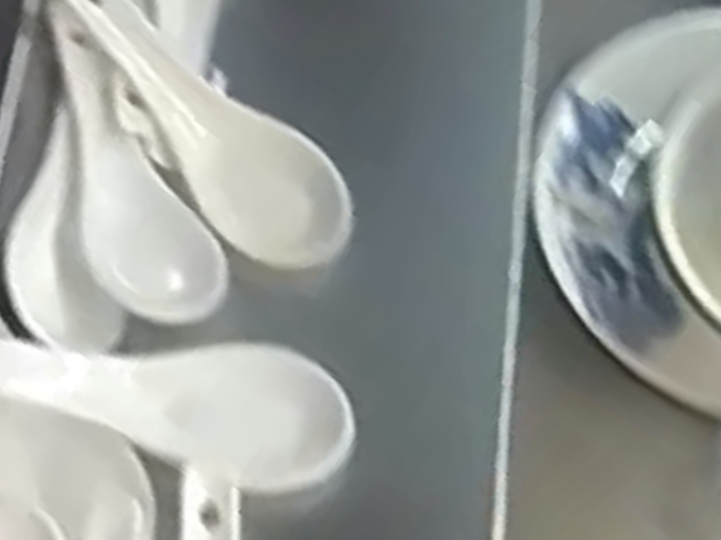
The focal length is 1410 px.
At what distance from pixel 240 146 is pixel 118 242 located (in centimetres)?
5.0

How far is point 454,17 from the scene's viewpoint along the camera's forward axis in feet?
2.131

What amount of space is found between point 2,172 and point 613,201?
0.668 ft

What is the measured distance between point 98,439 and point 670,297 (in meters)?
0.197

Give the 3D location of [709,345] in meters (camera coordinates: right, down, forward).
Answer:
(0.114, 0.025, 0.460)

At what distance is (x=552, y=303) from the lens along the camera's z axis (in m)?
0.456

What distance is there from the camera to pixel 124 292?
0.423m

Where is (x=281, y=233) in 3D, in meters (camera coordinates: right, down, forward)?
(-0.025, -0.011, 0.445)

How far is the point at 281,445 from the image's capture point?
414 mm

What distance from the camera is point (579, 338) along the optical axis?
45.3 cm

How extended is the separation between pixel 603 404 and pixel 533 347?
29 mm

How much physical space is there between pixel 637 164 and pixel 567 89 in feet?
0.117

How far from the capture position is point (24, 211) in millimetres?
440

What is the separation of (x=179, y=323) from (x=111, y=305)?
22 mm

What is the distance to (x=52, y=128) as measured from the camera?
45.3 cm

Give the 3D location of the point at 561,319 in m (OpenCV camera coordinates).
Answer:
(0.065, 0.016, 0.454)

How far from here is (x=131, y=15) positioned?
1.506 ft

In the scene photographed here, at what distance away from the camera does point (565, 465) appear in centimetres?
44.0
